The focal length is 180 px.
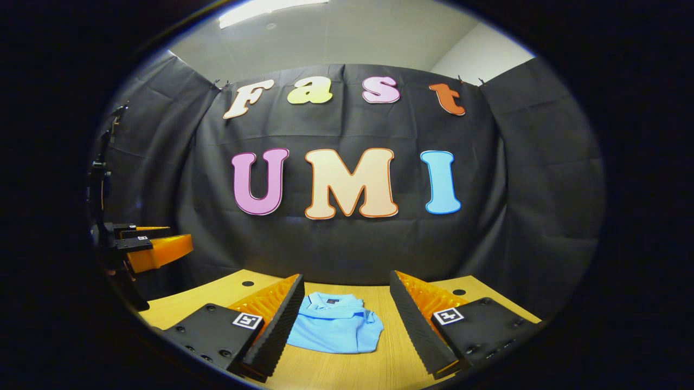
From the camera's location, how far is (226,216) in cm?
62.8

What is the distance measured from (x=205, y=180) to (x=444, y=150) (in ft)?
3.725

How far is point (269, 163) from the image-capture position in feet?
2.125

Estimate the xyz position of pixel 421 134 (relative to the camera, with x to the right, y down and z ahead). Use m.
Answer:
(0.340, -0.340, 0.693)

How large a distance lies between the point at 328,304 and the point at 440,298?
0.531 metres

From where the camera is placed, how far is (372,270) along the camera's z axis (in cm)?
63.9

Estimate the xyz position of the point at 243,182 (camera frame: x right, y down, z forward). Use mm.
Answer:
(-439, -81, 632)

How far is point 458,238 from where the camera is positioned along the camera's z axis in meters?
0.628

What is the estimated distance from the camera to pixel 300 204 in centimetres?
65.3

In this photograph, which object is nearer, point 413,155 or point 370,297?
point 370,297

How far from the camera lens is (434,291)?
9.4 cm

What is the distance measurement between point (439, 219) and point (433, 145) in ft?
1.231

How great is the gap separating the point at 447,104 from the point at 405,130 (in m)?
0.396

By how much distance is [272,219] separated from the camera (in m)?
0.648

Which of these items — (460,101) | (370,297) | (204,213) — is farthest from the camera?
(460,101)

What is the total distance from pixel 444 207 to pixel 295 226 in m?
0.613

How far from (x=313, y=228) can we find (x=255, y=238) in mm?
263

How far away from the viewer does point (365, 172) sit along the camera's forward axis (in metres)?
0.669

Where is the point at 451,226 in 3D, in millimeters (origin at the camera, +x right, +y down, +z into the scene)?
(438, 132, 628)

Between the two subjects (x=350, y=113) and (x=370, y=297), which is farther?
(x=350, y=113)

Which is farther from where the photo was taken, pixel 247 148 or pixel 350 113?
pixel 350 113

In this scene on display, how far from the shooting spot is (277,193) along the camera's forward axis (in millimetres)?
643

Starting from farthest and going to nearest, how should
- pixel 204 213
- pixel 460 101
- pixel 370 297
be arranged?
1. pixel 460 101
2. pixel 204 213
3. pixel 370 297
